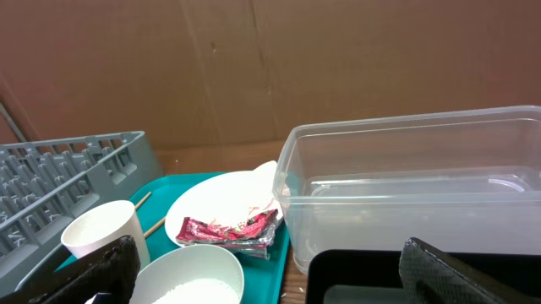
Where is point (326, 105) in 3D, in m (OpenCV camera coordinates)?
(0.124, -0.095, 0.583)

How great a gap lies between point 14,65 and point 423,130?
93.9cm

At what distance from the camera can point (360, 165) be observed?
16.73 inches

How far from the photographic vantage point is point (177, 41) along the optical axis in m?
0.583

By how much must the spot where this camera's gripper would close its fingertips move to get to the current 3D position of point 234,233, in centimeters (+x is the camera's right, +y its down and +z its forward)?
(-4.0, 6.3, 23.1)

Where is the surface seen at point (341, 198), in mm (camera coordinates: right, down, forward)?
(66, 43, 246)

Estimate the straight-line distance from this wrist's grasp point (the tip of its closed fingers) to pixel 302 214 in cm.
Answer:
18.1

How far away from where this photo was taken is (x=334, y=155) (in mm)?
421

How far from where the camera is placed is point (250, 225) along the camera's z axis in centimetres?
33.9

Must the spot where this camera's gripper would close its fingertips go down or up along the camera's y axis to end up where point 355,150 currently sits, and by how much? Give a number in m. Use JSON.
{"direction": "up", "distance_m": 0.035}

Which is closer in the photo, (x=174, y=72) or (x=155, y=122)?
(x=174, y=72)

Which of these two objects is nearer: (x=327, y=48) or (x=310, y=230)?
(x=310, y=230)

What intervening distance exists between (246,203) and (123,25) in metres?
0.479

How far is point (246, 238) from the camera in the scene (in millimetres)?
311

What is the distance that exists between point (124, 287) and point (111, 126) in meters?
0.734

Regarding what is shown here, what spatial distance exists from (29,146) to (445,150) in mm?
871

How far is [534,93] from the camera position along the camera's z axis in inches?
19.55

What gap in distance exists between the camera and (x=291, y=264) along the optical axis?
31.2cm

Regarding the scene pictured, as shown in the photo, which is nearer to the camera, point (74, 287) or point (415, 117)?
point (74, 287)

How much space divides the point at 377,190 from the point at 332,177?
0.069m

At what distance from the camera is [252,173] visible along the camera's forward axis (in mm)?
471

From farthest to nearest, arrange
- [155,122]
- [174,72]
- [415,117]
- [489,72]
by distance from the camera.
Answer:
[155,122], [174,72], [489,72], [415,117]

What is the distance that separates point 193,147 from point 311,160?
373 mm

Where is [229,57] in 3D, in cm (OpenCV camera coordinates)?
(-8.1, -19.8, 57.7)

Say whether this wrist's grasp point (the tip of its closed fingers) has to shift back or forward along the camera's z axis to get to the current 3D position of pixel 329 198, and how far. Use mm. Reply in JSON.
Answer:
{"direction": "forward", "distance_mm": 155}

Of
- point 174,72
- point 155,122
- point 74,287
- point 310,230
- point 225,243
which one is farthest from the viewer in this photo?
point 155,122

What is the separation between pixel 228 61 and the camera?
58.1 centimetres
